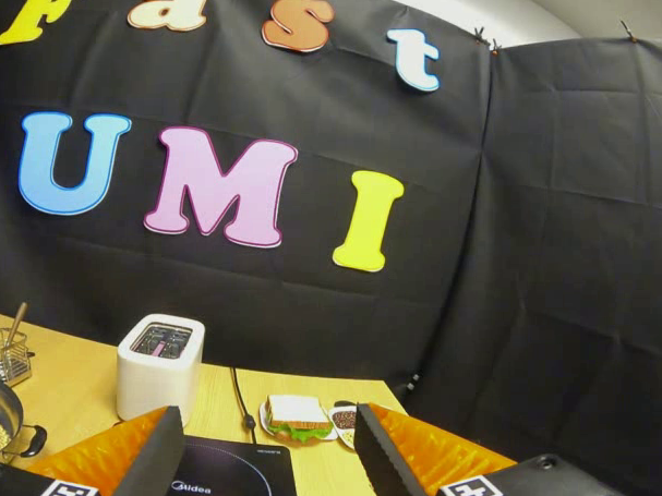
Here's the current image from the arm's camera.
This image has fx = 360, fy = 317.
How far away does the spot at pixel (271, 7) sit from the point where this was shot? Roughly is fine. around 87 centimeters
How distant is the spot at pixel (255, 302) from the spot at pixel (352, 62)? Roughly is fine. around 87 centimeters
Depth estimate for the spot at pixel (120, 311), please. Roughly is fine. around 82 centimeters
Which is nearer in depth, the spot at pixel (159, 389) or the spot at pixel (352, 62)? the spot at pixel (159, 389)
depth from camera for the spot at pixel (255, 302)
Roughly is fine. around 93 centimeters
